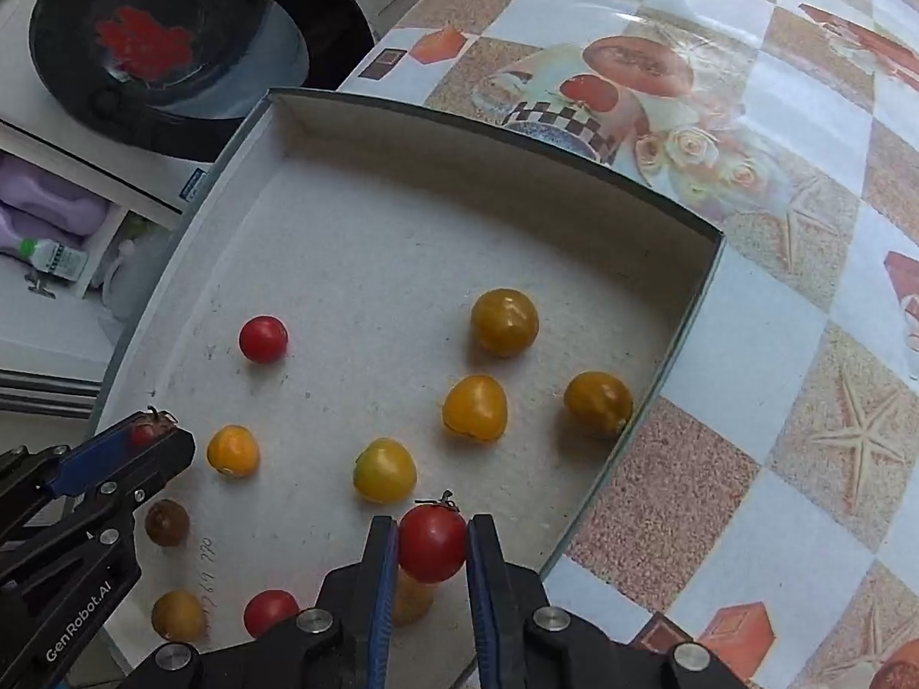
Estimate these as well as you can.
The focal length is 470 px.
Operator: If someone slid the yellow tomato seen at (476, 404) over to the white tray seen at (354, 219), would it travel up or down in the frame?
Robot: up
Operator: Is the yellow tomato seen at (476, 404) too wide to fit between gripper fingers opened all the way to 1 cm? (yes/no)
Robot: yes
